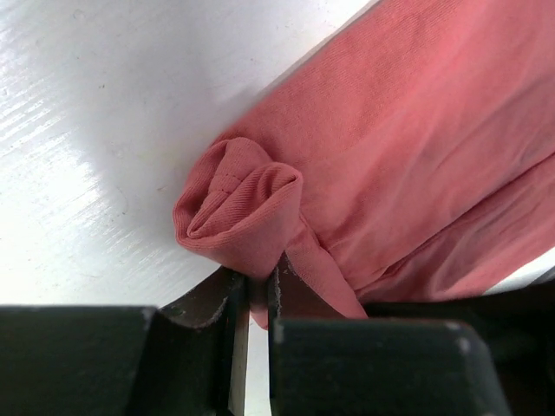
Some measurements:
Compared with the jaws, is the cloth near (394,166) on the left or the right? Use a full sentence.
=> Relative to my fingers, the cloth near (394,166) is on my right.
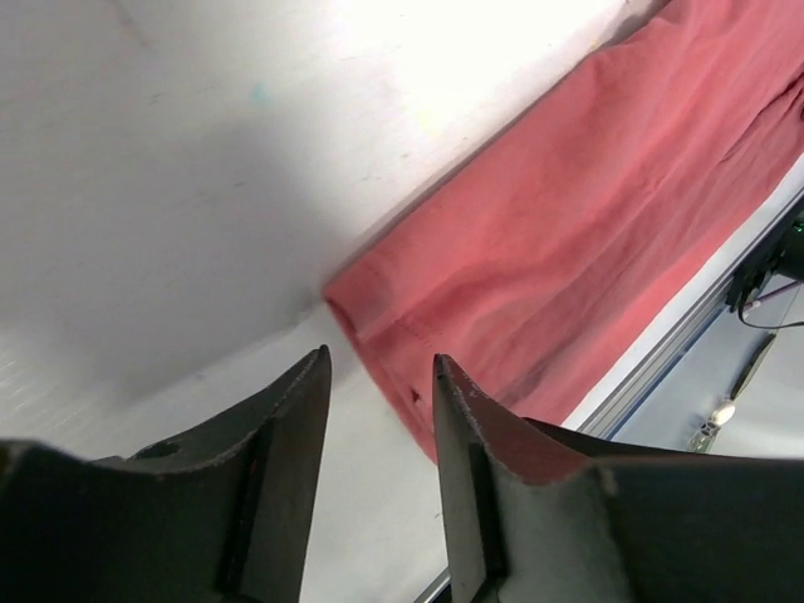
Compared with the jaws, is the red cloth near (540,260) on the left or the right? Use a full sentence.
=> Relative to my fingers, the red cloth near (540,260) is on my right.
